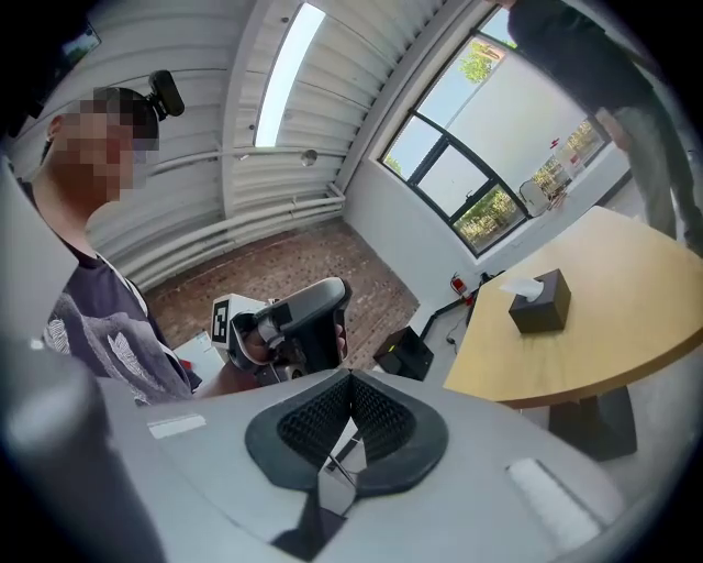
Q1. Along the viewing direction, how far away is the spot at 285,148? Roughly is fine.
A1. Around 57 in.

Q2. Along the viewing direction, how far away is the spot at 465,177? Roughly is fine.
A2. Around 69 in.

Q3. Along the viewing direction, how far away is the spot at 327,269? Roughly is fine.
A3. Around 88 in.

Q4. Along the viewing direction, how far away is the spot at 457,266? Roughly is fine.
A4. Around 85 in.

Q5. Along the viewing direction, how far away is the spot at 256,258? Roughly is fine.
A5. Around 73 in.

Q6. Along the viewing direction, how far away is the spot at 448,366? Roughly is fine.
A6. Around 55 in.

